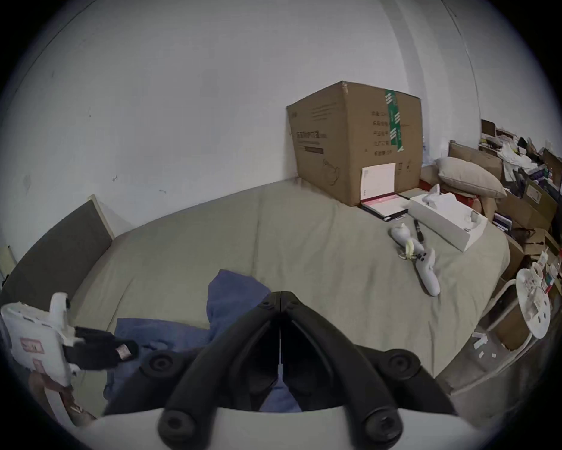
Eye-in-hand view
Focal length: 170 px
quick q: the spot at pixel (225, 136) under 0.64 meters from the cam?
No.

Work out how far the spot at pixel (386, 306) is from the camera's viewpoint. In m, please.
0.277 meters.

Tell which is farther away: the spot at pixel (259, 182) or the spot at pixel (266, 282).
The spot at pixel (259, 182).

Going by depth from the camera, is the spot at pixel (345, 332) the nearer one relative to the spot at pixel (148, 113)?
Yes.

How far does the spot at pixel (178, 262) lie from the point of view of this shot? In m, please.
0.508 meters.

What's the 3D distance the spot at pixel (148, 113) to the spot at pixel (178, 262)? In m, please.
0.924 meters.

